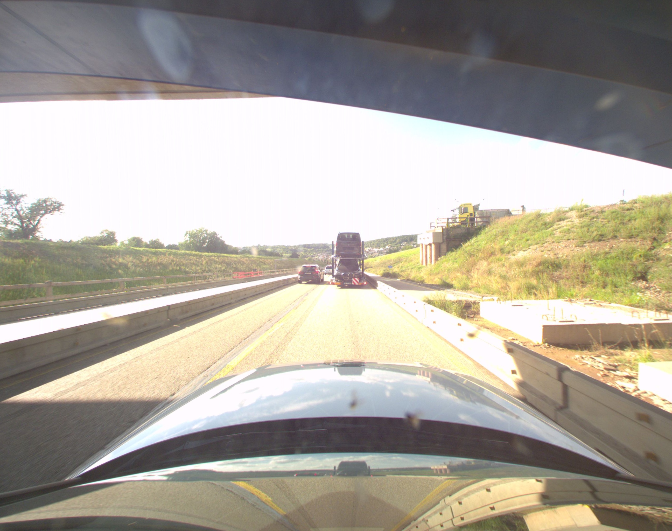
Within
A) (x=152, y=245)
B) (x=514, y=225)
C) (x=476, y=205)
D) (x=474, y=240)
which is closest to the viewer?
(x=514, y=225)

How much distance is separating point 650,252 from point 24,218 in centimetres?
9330

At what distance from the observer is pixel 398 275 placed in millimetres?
28048

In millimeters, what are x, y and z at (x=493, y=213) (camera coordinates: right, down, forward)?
(18049, -5929, 29768)

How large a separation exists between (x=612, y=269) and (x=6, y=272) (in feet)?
199

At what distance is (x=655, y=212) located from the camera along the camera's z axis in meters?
14.2

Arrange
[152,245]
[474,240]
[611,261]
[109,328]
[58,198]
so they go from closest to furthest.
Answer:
[109,328] < [611,261] < [474,240] < [58,198] < [152,245]

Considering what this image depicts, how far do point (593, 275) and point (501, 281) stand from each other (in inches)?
166

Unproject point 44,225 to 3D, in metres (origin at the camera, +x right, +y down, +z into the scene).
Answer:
(-66.56, -8.53, 56.42)

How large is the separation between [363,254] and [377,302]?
1020 centimetres

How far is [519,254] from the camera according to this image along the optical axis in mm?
15352

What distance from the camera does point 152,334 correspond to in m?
5.81

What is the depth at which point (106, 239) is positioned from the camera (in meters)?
64.1

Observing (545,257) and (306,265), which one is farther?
(306,265)

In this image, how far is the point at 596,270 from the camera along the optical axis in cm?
1245

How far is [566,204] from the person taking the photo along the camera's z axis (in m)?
19.0

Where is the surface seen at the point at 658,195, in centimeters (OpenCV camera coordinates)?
(1993, -421, 1576)

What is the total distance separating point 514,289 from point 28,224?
3536 inches

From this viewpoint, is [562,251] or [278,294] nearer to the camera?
[278,294]

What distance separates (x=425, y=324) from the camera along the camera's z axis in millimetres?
6286

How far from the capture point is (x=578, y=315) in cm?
697

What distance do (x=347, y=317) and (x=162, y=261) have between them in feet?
242

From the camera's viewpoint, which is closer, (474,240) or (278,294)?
(278,294)
